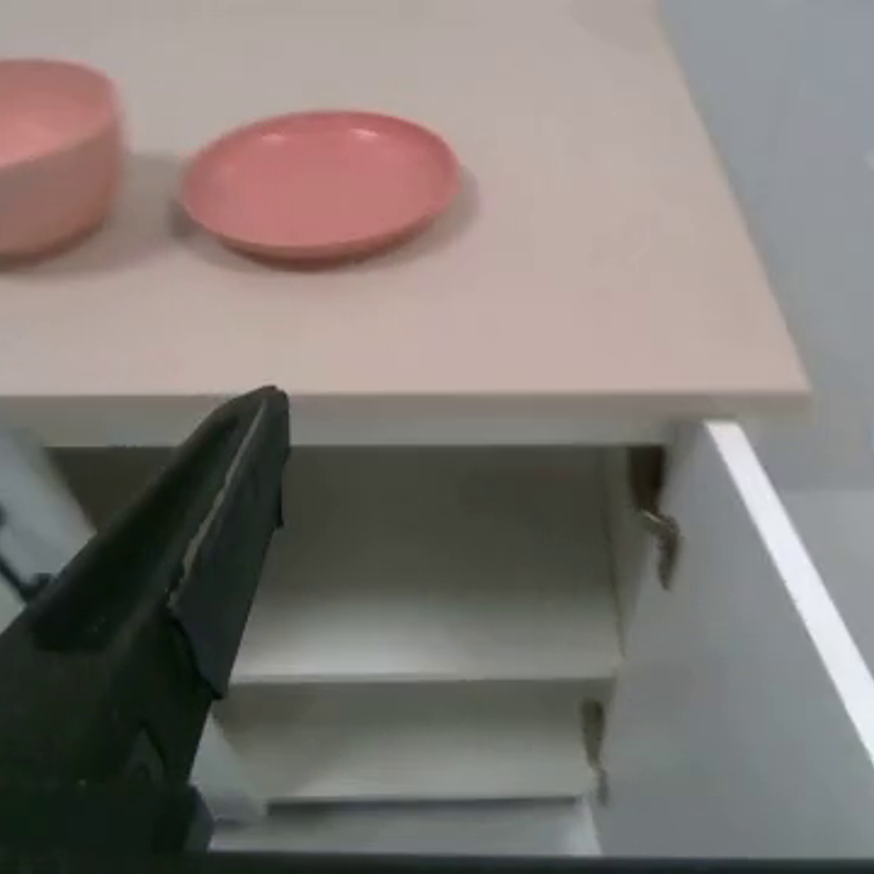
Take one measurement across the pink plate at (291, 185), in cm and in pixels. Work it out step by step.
Physical size ≈ 17.4 cm
Endpoints: (183, 185), (457, 185)
Size in the image = 457 - 183 = 274 px
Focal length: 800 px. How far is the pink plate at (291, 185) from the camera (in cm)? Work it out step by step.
Depth = focal length × physical size / size in the image = 800 × 17.4 / 274 = 50.8 cm
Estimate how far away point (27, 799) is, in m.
0.061
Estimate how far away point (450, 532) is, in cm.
80.7
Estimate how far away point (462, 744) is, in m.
0.940
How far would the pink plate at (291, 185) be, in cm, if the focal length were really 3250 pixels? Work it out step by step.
Depth = focal length × physical size / size in the image = 3250 × 17.4 / 274 = 206.4 cm
